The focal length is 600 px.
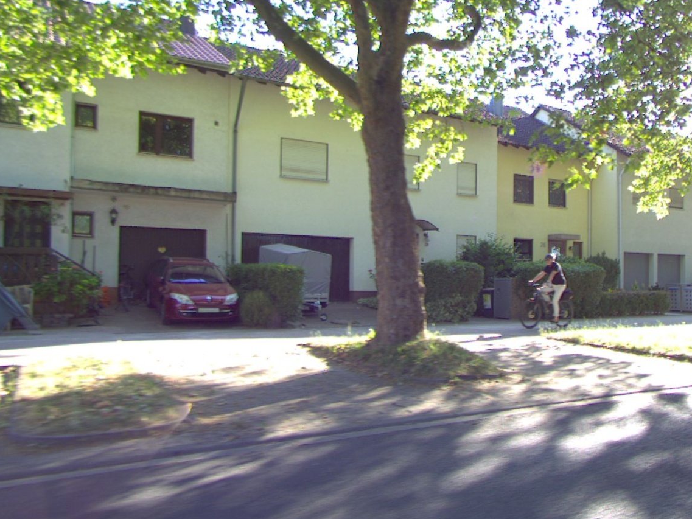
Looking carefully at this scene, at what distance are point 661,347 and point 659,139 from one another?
1081 centimetres

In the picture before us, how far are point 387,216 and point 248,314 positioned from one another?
22.4ft

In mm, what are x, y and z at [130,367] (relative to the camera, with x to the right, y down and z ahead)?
(-2654, 1296, 7642)

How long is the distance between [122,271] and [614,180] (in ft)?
69.8

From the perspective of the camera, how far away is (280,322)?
1462 cm

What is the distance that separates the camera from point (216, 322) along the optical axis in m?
14.6

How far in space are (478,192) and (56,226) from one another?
15.0 metres

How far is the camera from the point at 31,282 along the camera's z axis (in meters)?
14.1

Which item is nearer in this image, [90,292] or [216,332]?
[216,332]

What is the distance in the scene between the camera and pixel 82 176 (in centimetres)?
1624

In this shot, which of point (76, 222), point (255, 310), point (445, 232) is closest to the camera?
point (255, 310)

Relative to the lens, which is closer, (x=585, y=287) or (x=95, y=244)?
(x=95, y=244)

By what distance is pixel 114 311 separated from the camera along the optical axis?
15378mm

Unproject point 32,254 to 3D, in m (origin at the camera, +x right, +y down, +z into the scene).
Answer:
(-7.17, -0.12, 14.39)

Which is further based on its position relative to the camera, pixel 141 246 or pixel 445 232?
pixel 445 232

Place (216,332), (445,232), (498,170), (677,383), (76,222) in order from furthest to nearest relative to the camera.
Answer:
(498,170) → (445,232) → (76,222) → (216,332) → (677,383)

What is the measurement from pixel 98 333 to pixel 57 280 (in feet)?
11.1

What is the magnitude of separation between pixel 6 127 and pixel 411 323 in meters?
11.9

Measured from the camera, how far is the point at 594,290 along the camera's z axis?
1970cm

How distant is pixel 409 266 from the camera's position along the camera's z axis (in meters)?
8.70

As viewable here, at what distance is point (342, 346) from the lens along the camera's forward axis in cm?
935

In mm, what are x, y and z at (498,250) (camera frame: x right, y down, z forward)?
(5401, -293, 20754)

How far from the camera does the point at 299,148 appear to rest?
66.7 feet
